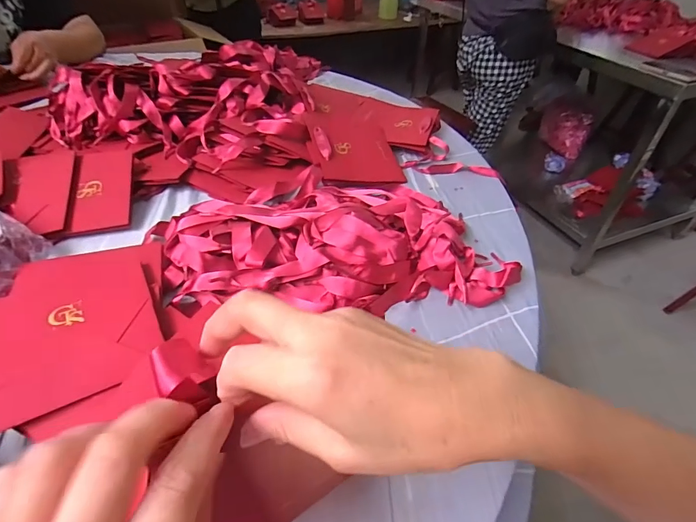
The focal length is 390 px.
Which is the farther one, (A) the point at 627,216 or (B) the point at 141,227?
(A) the point at 627,216

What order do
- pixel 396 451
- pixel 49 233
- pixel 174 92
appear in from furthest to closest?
pixel 174 92 → pixel 49 233 → pixel 396 451

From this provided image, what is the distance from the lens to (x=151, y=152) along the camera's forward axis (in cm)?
60.9

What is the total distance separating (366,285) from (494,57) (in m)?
1.334

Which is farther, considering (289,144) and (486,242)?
(289,144)

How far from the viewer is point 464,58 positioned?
4.911 feet

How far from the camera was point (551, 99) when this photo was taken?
6.711 ft

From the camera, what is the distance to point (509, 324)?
1.307 feet

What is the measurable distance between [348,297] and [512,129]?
2.308 meters

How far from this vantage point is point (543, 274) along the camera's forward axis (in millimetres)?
1847

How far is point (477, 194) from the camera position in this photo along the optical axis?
583 millimetres

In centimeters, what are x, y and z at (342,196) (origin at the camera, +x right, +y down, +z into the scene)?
(-0.7, -8.6, 51.6)

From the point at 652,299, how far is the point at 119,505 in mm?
1930

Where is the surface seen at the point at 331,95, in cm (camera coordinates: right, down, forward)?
(-3.2, -30.9, 72.8)

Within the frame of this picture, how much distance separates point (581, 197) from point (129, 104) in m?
1.734

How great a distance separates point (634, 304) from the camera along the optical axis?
1610 millimetres

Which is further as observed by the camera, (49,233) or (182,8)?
(182,8)

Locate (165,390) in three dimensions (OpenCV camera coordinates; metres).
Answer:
(-0.082, 0.058, 0.175)

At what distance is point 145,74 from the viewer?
24.41 inches

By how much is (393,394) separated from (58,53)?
111.7cm

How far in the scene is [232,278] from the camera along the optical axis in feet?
1.313

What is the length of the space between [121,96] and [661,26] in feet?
5.936

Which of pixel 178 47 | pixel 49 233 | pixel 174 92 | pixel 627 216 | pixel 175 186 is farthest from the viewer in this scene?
pixel 627 216
